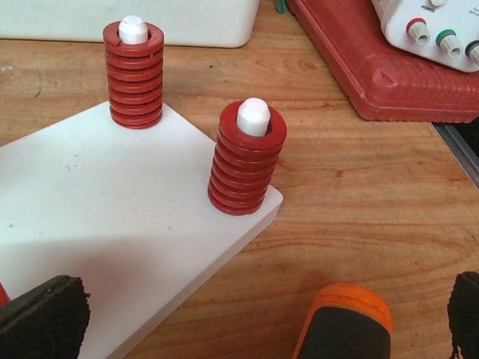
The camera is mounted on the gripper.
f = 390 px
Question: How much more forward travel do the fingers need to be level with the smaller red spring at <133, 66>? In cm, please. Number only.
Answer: 11.9

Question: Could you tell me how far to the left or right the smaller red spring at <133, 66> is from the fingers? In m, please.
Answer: 0.068 to the left

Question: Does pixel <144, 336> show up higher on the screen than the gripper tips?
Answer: no

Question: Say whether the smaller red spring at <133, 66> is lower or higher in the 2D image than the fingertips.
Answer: higher

